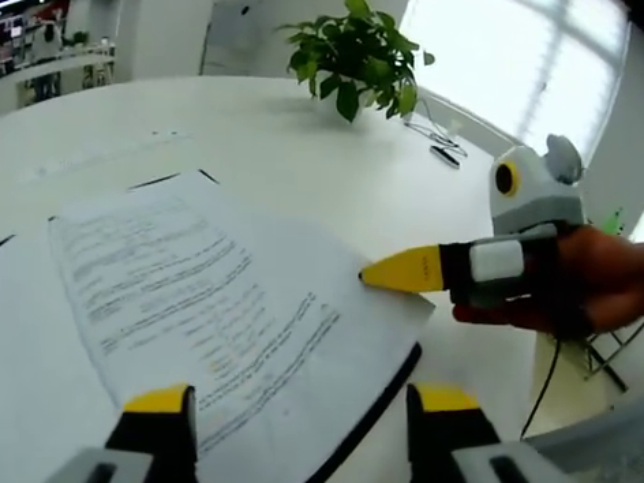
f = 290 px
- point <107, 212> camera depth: 22cm
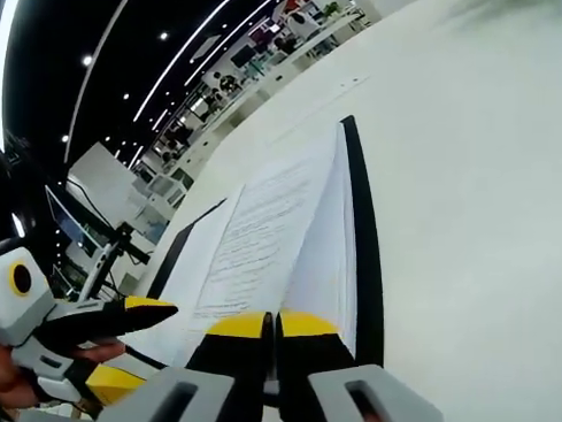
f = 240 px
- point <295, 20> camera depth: 333cm
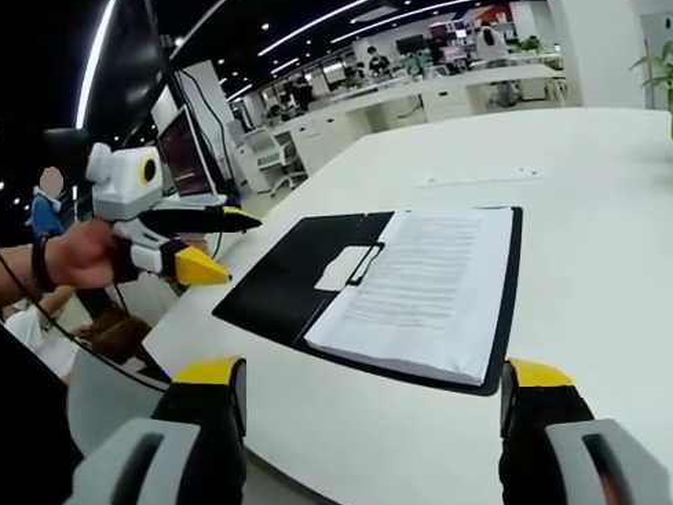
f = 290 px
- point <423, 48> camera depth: 437cm
